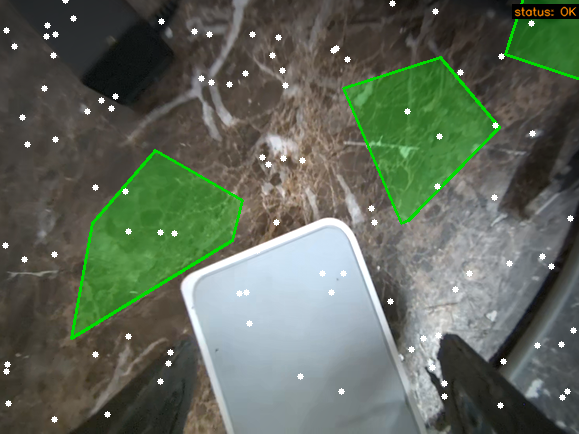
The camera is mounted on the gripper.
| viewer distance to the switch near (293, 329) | 0.103 meters |
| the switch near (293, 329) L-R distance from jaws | left: 0.009 meters |
